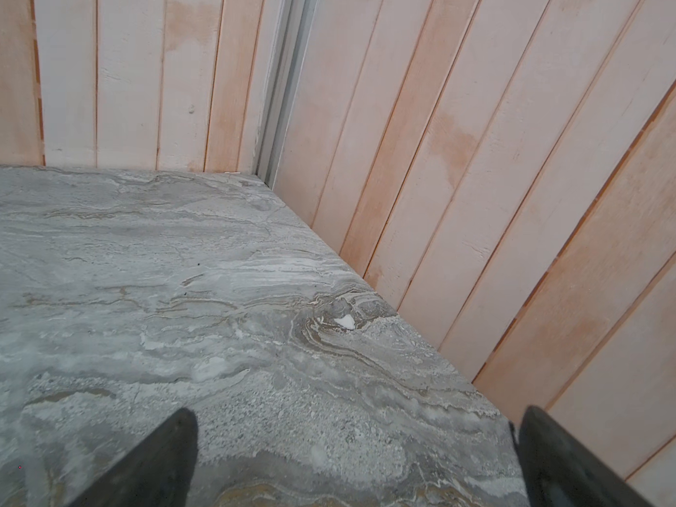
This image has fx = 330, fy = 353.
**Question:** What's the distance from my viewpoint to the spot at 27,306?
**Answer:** Estimated at 23.6 cm.

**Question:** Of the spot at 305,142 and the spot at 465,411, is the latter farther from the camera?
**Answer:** Nope

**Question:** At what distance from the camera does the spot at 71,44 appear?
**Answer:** It's about 37.0 cm away.

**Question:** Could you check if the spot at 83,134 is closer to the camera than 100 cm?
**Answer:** Yep

